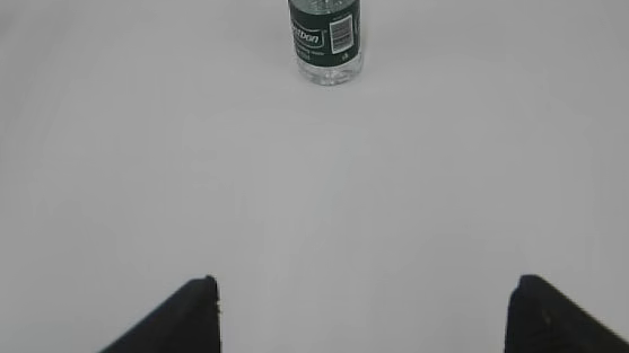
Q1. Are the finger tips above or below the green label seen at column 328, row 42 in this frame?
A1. The finger tips appear below the green label seen at column 328, row 42 in the frame.

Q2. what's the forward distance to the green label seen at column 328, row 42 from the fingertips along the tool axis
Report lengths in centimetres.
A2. Still 35.5 centimetres.

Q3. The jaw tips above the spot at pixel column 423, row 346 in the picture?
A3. Yes.

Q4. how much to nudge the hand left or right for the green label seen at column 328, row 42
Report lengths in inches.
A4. Probably 0.7 inches to the left.

